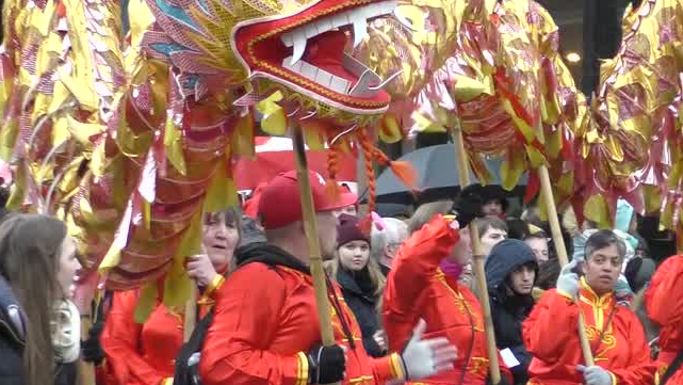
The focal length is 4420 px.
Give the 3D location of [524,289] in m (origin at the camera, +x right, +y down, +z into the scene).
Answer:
(0.84, 0.44, 20.27)

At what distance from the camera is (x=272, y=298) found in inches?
537

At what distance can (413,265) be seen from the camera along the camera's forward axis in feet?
51.4

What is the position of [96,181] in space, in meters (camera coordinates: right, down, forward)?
(-0.85, -0.04, 15.28)

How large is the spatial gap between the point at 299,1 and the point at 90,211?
9.17 feet

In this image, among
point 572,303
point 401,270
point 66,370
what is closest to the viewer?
point 66,370

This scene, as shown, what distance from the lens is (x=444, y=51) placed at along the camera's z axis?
1617 cm

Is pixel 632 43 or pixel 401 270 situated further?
pixel 632 43

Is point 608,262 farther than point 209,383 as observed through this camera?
Yes

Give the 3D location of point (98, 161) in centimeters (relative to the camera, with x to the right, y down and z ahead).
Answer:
(-84, -11, 1521)

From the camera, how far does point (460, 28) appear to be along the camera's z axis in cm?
1721

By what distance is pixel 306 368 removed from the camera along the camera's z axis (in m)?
13.4

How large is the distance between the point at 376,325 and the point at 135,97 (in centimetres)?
425

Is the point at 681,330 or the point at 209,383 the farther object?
the point at 681,330

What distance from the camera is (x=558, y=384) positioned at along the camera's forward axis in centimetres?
1902

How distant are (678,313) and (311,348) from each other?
571 centimetres

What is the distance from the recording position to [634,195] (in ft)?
62.7

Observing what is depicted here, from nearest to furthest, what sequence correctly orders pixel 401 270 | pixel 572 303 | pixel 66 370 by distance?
pixel 66 370, pixel 401 270, pixel 572 303

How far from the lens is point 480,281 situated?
1743 centimetres

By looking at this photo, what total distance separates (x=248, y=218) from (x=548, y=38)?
275 centimetres

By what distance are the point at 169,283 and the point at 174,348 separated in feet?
10.6

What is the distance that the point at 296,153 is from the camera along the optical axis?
42.9 ft

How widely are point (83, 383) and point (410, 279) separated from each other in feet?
9.99
